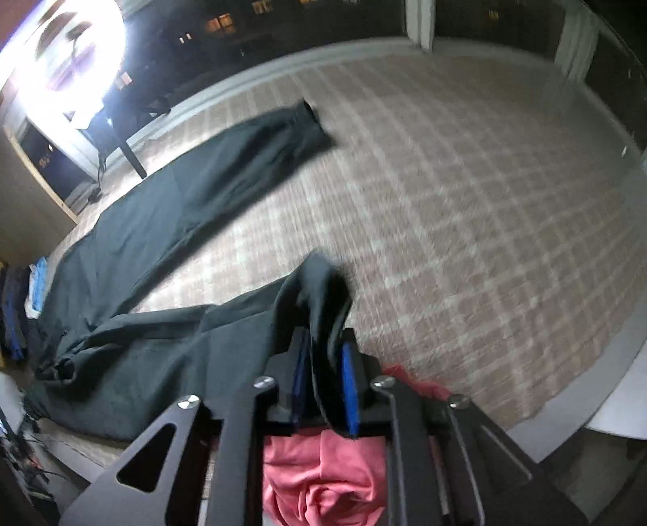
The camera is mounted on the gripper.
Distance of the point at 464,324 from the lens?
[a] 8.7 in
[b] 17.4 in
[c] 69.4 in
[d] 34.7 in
[a] 8.7 in
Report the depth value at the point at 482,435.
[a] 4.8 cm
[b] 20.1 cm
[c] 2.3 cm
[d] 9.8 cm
[a] 4.8 cm
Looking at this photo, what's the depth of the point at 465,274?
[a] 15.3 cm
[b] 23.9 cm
[b] 23.9 cm
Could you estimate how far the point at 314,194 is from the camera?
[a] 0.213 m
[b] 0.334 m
[b] 0.334 m
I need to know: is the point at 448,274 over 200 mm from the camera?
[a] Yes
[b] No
[a] Yes
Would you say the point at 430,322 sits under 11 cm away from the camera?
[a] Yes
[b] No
[b] No
